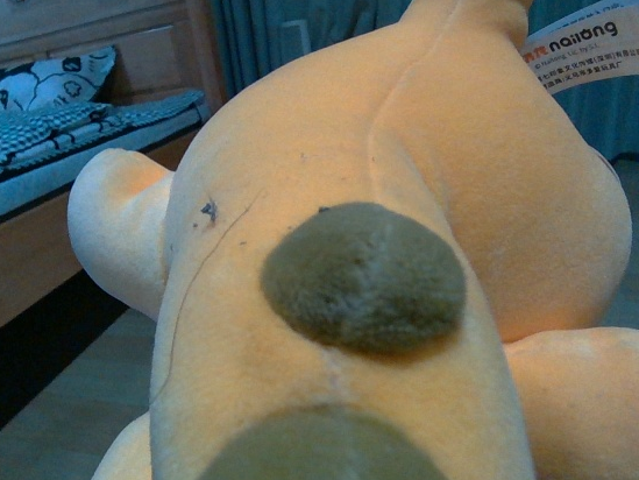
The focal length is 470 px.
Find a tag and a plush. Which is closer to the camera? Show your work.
Tag: at (590, 44), depth ≈ 13.3 cm
Plush: at (387, 241), depth ≈ 6.0 cm
Depths: 6.0 < 13.3
Answer: plush
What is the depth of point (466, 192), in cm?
9.1
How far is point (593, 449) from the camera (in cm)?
7.8
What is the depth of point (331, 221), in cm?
6.4
